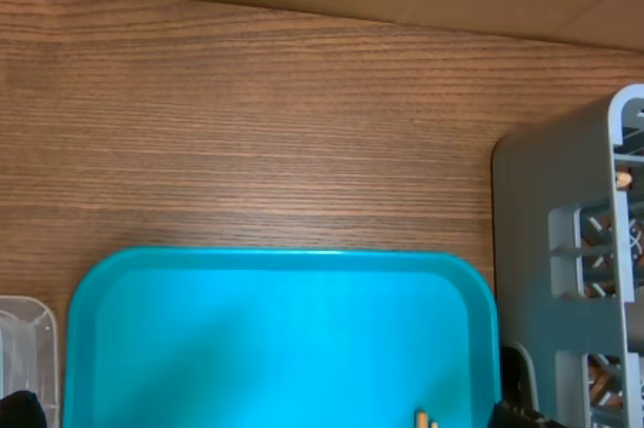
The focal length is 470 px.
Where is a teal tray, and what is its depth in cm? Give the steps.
Position in the image: (260, 358)
Opposite edges: (66, 378), (499, 378)
Span in the image = 499 - 66 = 433 px
Real span ≈ 29.9 cm
Depth = focal length * real span / span in the image = 470 * 29.9 / 433 = 32.5 cm
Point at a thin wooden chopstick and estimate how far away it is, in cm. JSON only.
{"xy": [423, 415], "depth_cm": 33.4}
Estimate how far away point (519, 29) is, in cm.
38.5
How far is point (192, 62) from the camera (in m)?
0.343
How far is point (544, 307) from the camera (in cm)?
31.8
